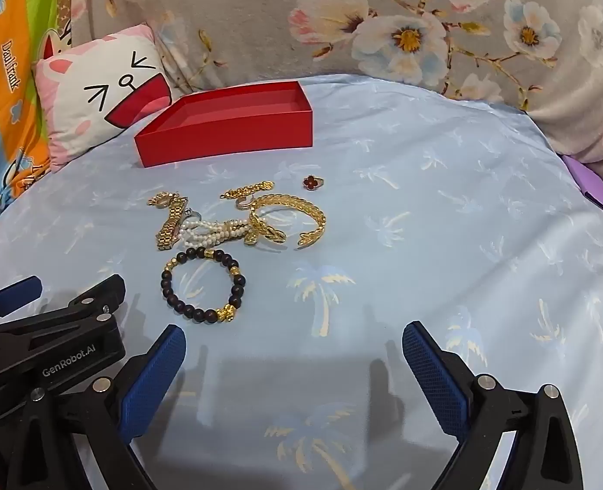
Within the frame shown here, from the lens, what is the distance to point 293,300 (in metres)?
0.16

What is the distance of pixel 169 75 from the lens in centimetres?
58.8

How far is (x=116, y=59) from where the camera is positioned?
40.5cm

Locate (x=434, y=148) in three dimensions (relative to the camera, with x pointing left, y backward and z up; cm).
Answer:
(-18.5, -32.4, 13.5)

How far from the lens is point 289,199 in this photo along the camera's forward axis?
0.24 meters

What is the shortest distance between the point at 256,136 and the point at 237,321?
0.24m

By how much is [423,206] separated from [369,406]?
0.606ft

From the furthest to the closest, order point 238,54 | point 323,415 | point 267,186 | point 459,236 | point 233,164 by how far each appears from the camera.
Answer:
point 238,54 → point 233,164 → point 267,186 → point 459,236 → point 323,415

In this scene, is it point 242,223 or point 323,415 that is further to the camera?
point 242,223

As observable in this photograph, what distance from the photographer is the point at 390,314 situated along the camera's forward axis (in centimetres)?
15.1

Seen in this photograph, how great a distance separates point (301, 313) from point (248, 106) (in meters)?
0.45

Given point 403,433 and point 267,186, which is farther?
point 267,186

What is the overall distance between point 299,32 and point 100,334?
2.121 feet

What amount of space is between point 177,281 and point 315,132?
0.30 metres

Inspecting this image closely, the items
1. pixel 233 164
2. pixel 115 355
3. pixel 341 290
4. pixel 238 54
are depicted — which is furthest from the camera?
pixel 238 54

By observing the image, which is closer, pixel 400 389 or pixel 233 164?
pixel 400 389

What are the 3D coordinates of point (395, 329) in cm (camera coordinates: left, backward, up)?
(-5.4, -14.3, -4.8)

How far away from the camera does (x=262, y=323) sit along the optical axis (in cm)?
15.0

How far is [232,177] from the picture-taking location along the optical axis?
0.28 metres

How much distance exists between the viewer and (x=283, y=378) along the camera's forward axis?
0.12m

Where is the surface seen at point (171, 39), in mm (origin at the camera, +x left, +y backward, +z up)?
(340, -498, 553)

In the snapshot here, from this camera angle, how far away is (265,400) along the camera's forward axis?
0.12 metres

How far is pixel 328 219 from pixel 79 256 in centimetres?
23.9
